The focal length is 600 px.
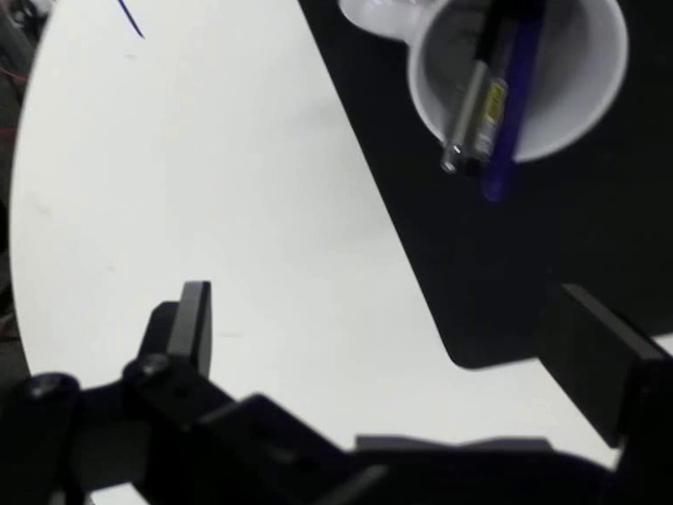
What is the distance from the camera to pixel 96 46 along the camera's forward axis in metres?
0.381

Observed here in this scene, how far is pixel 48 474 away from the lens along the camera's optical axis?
0.274 ft

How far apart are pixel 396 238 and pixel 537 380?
0.165 metres

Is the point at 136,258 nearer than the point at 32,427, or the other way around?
the point at 32,427

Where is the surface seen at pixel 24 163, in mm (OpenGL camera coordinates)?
(-239, 68, -434)

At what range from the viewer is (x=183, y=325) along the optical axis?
0.131 m

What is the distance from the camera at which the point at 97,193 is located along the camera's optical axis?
442 millimetres

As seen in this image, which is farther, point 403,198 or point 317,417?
point 317,417

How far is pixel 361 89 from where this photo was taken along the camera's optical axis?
0.384 meters

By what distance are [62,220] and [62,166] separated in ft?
0.163

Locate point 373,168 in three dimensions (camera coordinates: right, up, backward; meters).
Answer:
(0.024, 0.057, -0.412)

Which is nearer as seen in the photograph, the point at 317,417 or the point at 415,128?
the point at 415,128

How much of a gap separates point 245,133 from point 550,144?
0.657 ft

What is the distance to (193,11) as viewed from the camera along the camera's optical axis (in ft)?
1.197

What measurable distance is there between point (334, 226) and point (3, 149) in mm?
1149

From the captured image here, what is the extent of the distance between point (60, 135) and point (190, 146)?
10.0 cm

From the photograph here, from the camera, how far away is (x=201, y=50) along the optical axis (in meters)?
0.378

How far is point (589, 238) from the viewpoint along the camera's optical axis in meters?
0.426

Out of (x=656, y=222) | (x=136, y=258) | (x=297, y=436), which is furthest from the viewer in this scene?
(x=136, y=258)

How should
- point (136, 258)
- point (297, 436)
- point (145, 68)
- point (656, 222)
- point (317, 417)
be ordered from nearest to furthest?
point (297, 436), point (145, 68), point (656, 222), point (136, 258), point (317, 417)

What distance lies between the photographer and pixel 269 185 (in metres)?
0.426

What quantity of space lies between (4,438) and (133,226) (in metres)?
0.383

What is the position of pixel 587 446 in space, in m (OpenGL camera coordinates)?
(0.199, -0.156, -0.527)
